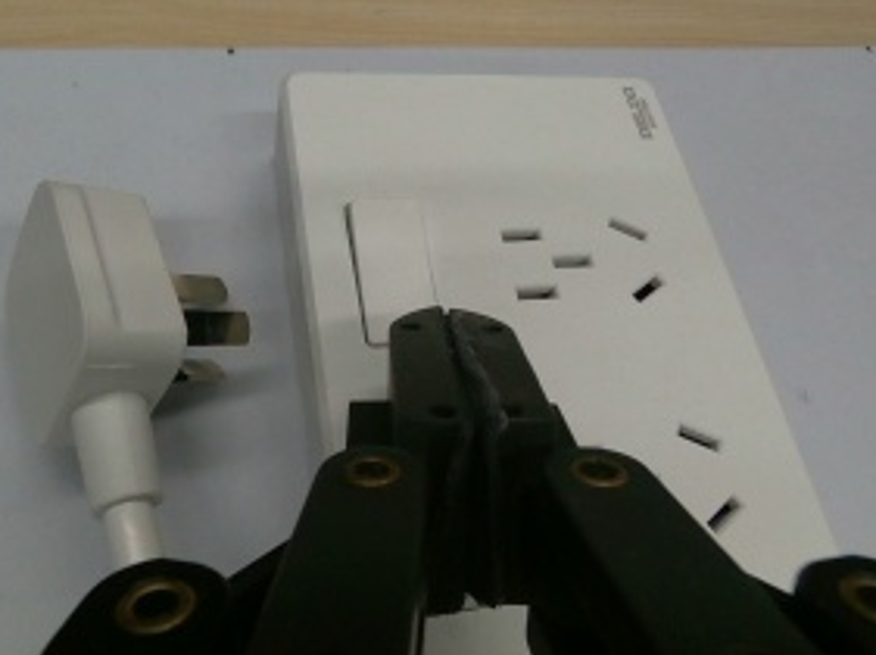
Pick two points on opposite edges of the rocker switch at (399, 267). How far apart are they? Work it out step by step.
Real span: about 1.3 cm
Edges: (357, 275), (428, 263)
Apparent span = sqrt((428 - 357)^2 + (275 - 263)^2) = 72 px
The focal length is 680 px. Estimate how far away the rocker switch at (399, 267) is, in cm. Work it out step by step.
Distance from the camera = focal length * real span / apparent span = 680 * 1.3 / 72 = 12.3 cm
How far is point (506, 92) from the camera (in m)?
0.146
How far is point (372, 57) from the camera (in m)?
0.177
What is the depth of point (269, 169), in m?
0.157
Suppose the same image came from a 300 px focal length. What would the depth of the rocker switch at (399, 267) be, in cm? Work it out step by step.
Distance from the camera = focal length * real span / apparent span = 300 * 1.3 / 72 = 5.4 cm
